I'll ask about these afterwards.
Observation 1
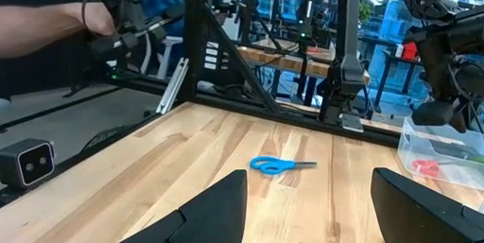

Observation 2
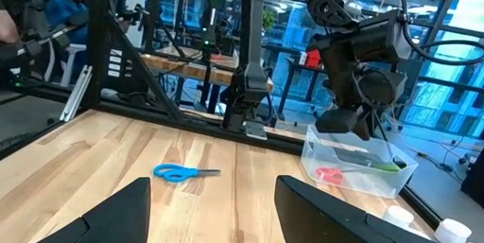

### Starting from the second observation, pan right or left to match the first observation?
Left

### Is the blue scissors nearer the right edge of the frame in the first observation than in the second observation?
Yes

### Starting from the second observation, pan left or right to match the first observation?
Left

